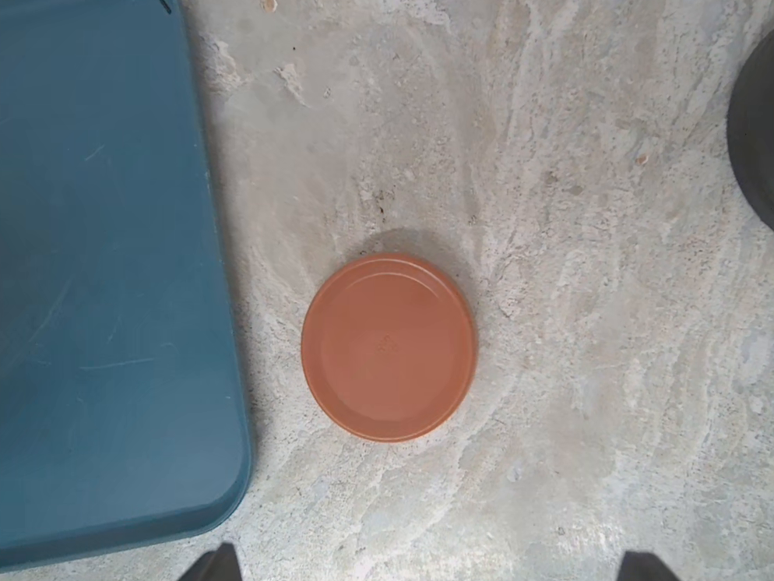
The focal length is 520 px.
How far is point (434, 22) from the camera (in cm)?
26.4
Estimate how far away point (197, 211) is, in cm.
26.7
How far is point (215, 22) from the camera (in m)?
0.272
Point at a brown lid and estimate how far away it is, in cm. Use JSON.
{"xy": [389, 328], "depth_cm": 24.5}
